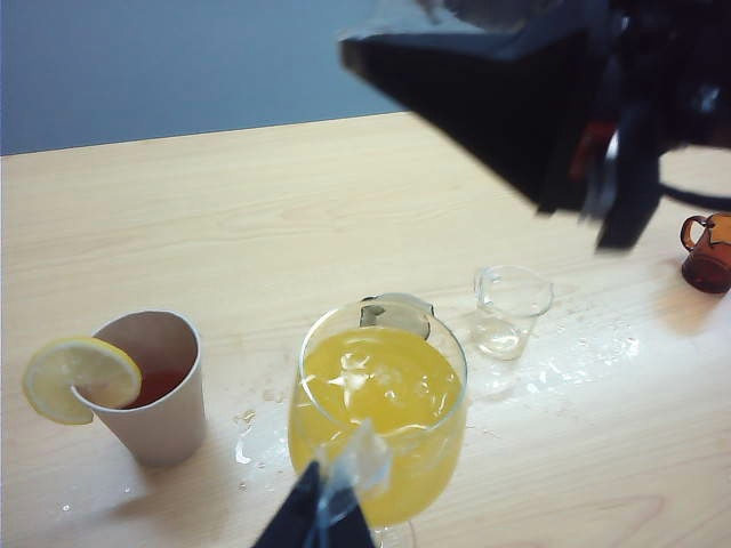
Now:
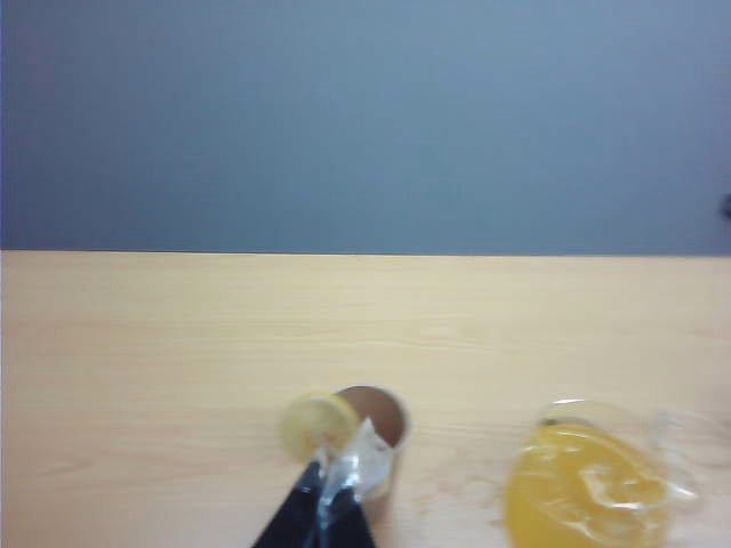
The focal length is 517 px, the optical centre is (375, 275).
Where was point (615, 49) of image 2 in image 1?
out of view
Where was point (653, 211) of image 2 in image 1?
hidden
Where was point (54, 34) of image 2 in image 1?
out of view
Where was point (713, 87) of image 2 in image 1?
out of view
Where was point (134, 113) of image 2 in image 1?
out of view
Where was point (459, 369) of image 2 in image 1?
[280, 260]
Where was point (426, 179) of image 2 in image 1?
[238, 37]
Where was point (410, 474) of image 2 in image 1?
[229, 391]
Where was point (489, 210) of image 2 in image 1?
[317, 69]
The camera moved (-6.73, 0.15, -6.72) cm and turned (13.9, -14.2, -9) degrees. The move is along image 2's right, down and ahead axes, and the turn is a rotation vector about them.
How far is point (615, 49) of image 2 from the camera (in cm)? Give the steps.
Match in image 1: out of view, so can't triangulate
Depth ≈ 119.2 cm
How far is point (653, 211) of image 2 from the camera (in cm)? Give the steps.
Match in image 1: hidden, so can't triangulate
Depth ≈ 144.2 cm
